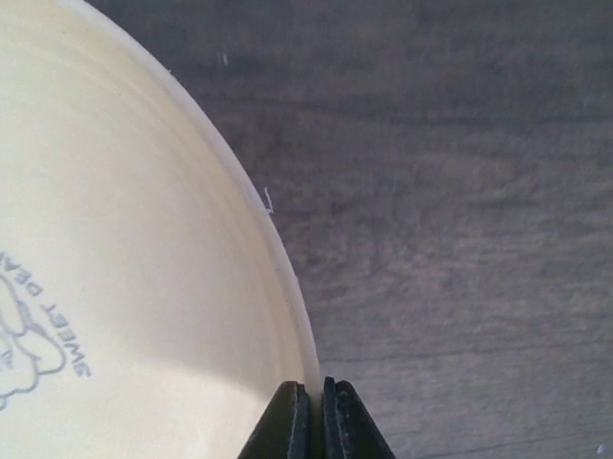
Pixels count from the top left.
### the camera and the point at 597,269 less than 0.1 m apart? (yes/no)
no

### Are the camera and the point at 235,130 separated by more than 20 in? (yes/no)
no

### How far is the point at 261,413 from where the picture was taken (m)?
0.115 m or so.

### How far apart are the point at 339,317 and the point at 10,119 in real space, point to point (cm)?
About 13.1 cm, straight-line.

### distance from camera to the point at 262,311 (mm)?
The camera is 111 mm from the point at 262,311.

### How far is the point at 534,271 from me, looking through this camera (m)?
The camera is 0.200 m from the point at 534,271.

